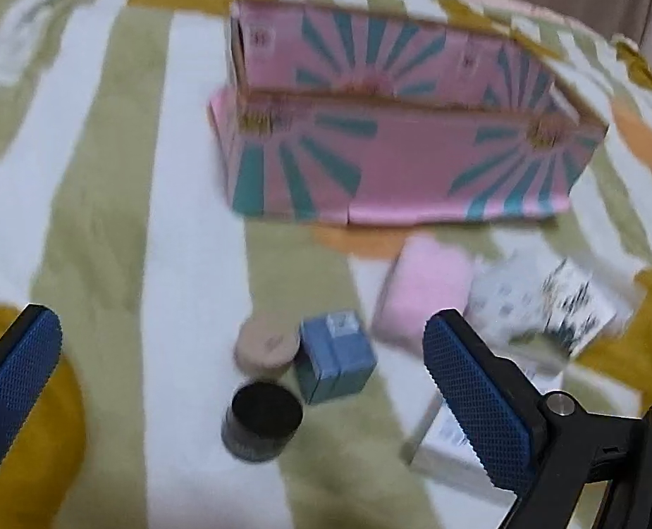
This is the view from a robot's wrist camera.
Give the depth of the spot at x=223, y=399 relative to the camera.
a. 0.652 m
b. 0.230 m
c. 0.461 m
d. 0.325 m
b. 0.230 m
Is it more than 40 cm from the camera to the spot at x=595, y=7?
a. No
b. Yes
b. Yes
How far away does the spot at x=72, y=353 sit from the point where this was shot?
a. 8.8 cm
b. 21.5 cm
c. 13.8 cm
b. 21.5 cm
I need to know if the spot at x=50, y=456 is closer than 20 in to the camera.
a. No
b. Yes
b. Yes
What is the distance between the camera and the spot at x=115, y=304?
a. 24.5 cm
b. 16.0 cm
a. 24.5 cm
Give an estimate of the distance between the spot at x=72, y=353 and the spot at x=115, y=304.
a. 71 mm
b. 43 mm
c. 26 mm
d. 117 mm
b. 43 mm
